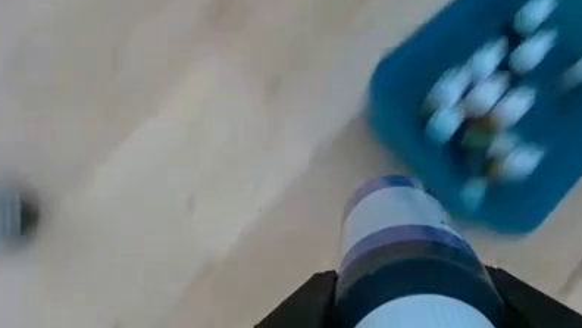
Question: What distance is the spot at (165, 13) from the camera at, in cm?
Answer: 34 cm

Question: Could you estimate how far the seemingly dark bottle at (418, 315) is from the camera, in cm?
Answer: 7 cm

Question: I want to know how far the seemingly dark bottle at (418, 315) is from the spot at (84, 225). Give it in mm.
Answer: 283 mm

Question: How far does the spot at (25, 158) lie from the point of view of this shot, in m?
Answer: 0.32 m

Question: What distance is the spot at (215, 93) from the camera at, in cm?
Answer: 33 cm

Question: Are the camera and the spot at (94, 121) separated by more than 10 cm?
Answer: Yes

